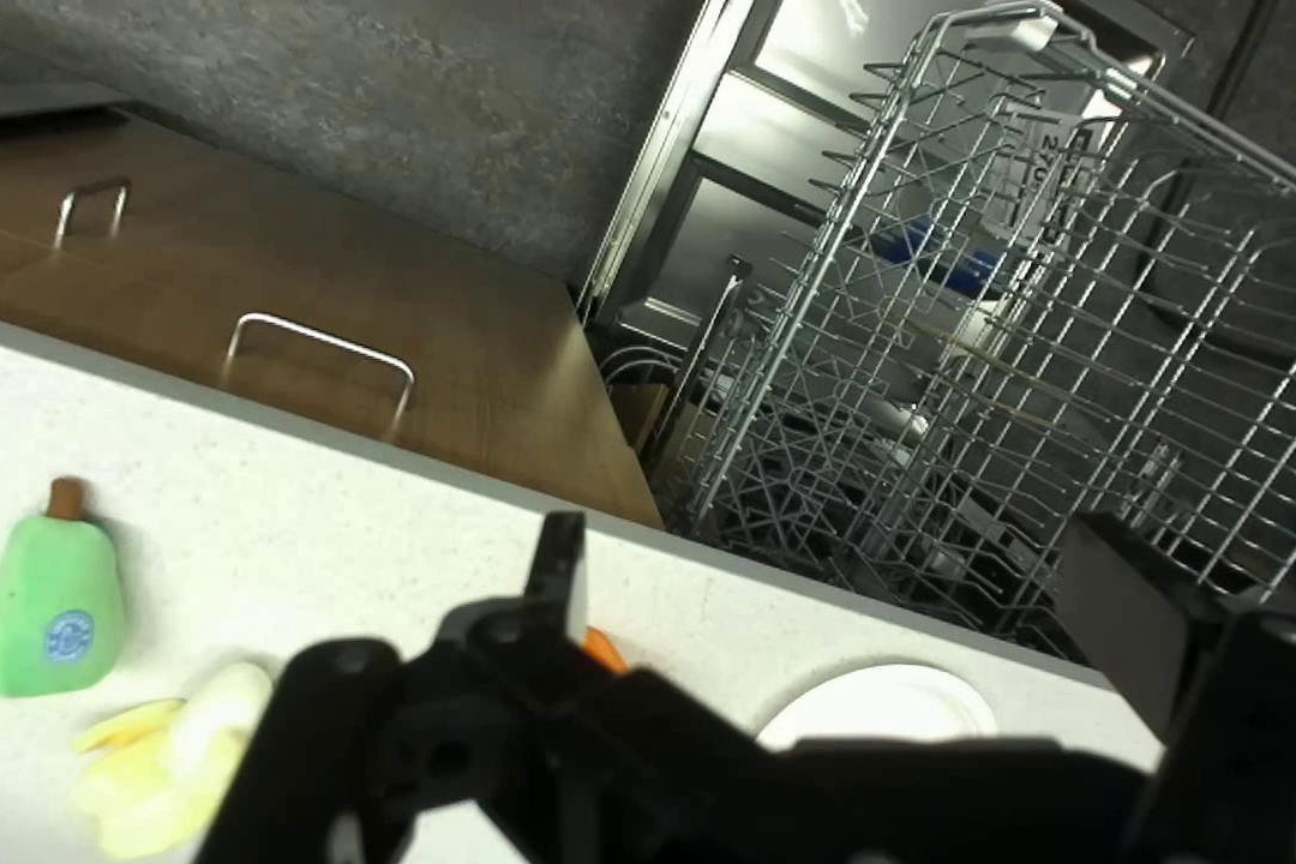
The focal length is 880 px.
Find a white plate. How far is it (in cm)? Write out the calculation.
Position in the image: (911, 703)
Edges: (782, 710), (982, 698)
Apparent size = sqrt((982 - 782)^2 + (710 - 698)^2) = 200 px
True size ≈ 13.3 cm
Depth = focal length * true size / apparent size = 880 * 13.3 / 200 = 58.5 cm
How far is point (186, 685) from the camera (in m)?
0.477
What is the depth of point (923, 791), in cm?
8.9
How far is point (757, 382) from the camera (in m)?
0.659
